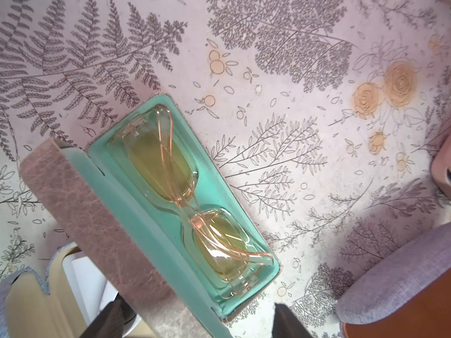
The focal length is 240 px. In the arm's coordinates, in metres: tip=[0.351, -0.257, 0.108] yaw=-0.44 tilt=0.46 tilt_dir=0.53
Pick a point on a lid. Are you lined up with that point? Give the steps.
Lid: at (104, 219)
Spot straight below the gripper: (170, 231)
Error right in the image: about -0.037 m
Error up in the image: about 0.034 m
Image right, in the arm's axes = (cos(yaw), sin(yaw)) = (cos(-0.44), sin(-0.44)) = (0.905, -0.426)
Image up, in the arm's axes = (-sin(yaw), cos(yaw)) = (0.426, 0.905)
Move = error right * image right + error up * image up = -0.037 * (0.905, -0.426) + 0.034 * (0.426, 0.905) = (-0.019, 0.047) m
Goal = tip + move = (0.351, -0.257) + (-0.019, 0.047) = (0.332, -0.210) m
Distance to move = sqrt((-0.019)^2 + 0.047^2) = 0.051 m
Lined up (within 0.02 m)? 0.051 >= 0.02, so no
